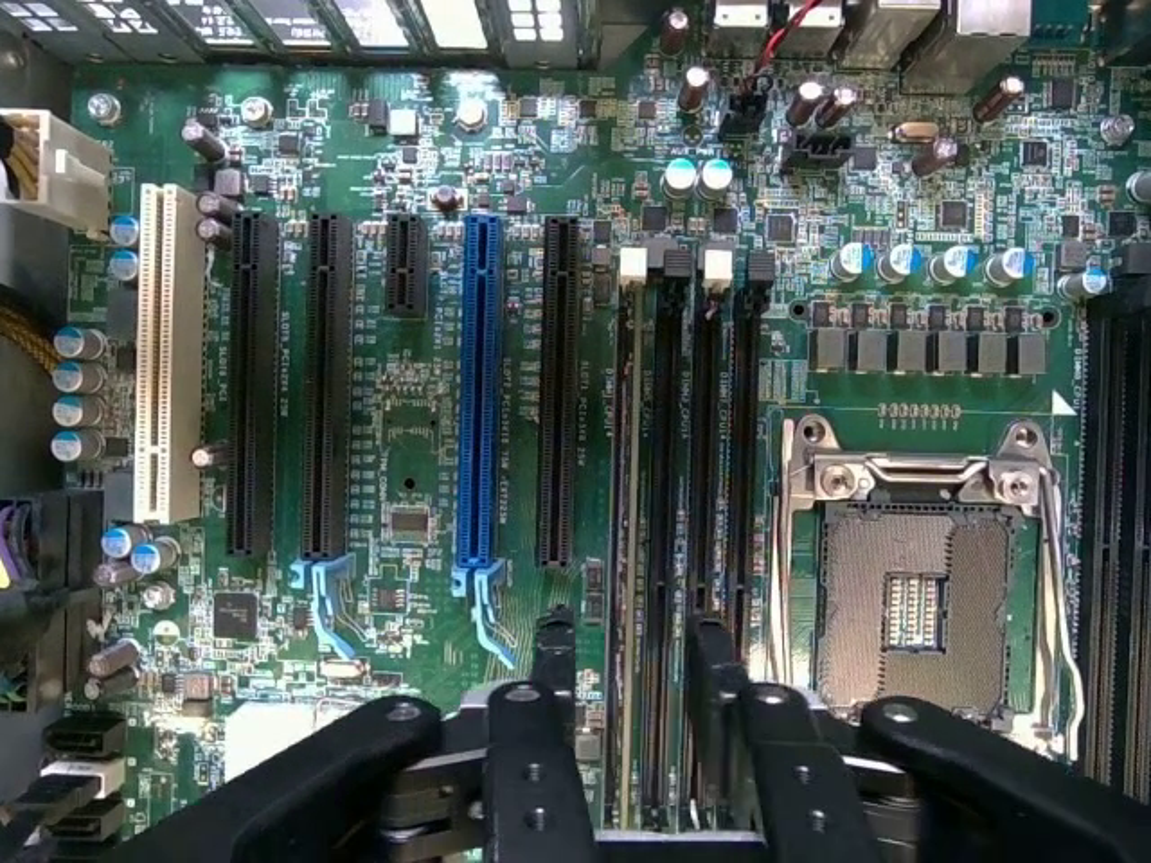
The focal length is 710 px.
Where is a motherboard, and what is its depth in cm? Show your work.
Pixel: (470, 360)
Opposite edges: (65, 427), (1083, 413)
Size in pixels = sqrt((1083 - 65)**2 + (427 - 413)**2) = 1018 px
Physical size ~ 27.2 cm
Distance from the camera = focal length * physical size / size in pixels = 710 * 27.2 / 1018 = 19.0 cm
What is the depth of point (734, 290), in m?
0.19
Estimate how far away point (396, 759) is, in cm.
9.9
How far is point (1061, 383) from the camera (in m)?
0.19
